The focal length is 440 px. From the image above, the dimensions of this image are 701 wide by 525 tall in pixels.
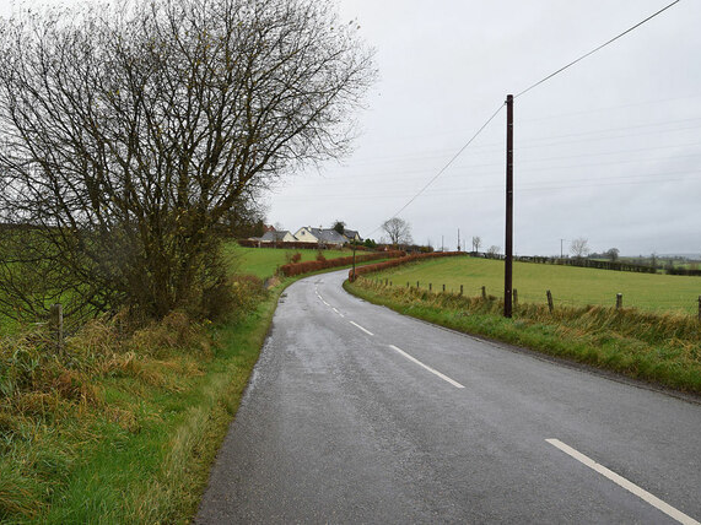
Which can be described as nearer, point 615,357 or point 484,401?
point 484,401

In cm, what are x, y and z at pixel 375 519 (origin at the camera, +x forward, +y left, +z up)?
(342, -19, -198)

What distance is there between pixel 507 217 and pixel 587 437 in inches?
422

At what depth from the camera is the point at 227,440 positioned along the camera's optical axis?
5189mm

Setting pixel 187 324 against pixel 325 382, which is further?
pixel 187 324

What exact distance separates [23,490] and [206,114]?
8985mm

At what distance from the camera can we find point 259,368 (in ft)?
31.3

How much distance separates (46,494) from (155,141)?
8.03 meters

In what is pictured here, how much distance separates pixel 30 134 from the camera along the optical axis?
897 centimetres

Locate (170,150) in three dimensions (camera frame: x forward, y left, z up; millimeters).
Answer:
(9962, 4028, 2505)

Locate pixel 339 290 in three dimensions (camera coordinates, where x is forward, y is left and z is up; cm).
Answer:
(4539, 113, -283)

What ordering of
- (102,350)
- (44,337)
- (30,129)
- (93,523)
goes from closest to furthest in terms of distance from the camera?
(93,523)
(44,337)
(102,350)
(30,129)

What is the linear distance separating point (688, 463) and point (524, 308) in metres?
11.1

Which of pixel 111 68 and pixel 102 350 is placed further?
pixel 111 68

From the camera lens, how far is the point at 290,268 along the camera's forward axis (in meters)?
63.2

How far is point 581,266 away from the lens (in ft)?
260

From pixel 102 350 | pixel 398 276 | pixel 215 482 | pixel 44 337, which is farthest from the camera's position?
pixel 398 276

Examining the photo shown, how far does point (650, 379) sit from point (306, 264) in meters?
62.7

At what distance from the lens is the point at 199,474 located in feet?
13.8

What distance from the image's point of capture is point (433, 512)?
351 centimetres

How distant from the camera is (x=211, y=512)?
11.8ft

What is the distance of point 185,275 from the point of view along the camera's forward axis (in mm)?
10789

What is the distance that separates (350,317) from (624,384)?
551 inches
